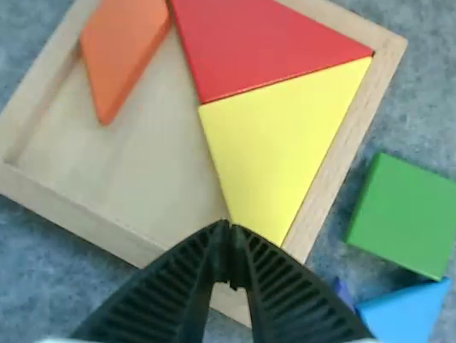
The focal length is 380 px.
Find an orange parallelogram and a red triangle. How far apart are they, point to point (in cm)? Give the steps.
Orange parallelogram: pixel (122, 36), depth ≈ 14.4 cm
Red triangle: pixel (246, 32), depth ≈ 14.6 cm
Gap in the image plane ≈ 4.6 cm
Depth gap = 14.6 − 14.4 = 0.2 cm
Straight-line distance = √(gap in the image plane² + depth gap²) = √(4.6² + 0.2²) = 4.6 cm
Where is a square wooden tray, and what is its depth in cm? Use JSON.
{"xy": [381, 83], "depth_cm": 14.6}
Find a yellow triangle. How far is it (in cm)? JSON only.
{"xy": [280, 143], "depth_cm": 14.0}
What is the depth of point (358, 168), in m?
0.149
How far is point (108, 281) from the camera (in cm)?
14.0
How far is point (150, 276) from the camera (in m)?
0.094
